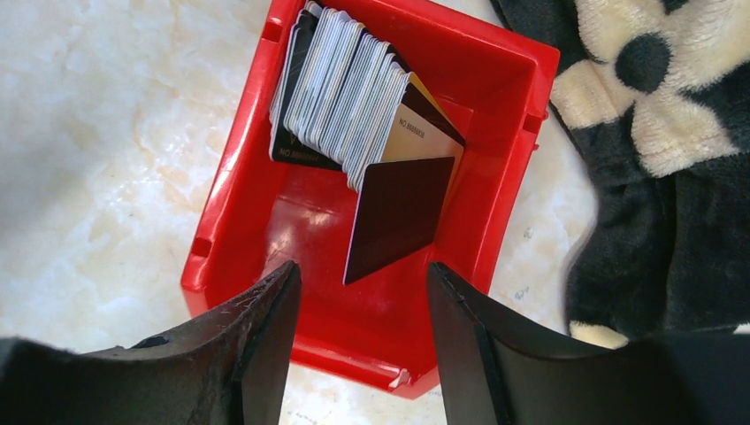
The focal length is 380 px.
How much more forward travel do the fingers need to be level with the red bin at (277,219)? 6 centimeters
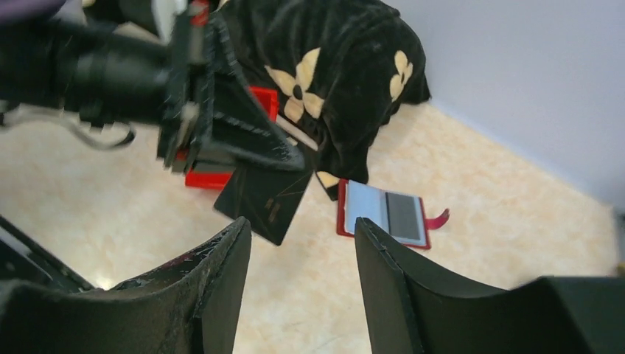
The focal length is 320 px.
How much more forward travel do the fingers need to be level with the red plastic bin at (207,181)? 21 centimeters
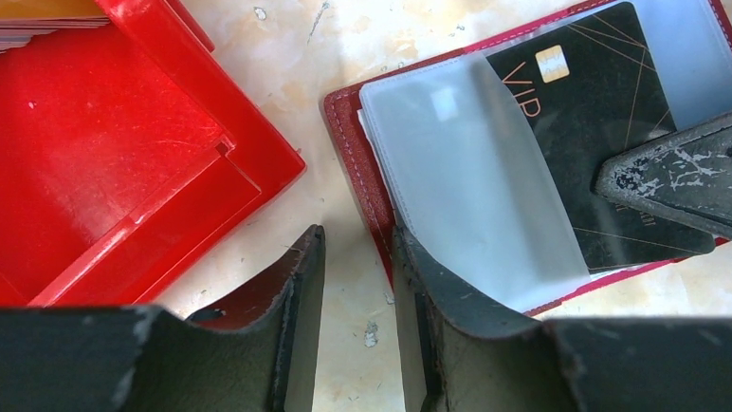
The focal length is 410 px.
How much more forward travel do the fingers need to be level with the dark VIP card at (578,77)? 4 centimeters
